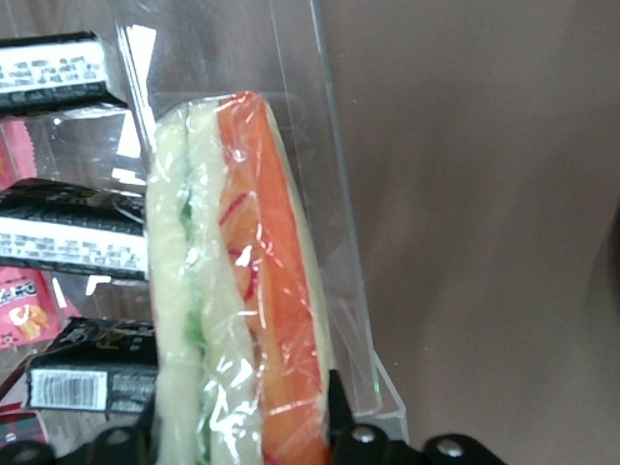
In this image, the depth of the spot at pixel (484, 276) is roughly 37.8 cm.
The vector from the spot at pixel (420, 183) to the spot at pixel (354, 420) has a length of 25.8 cm.
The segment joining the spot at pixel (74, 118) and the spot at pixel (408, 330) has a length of 28.6 cm.
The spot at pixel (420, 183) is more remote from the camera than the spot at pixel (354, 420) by 23.5 cm.
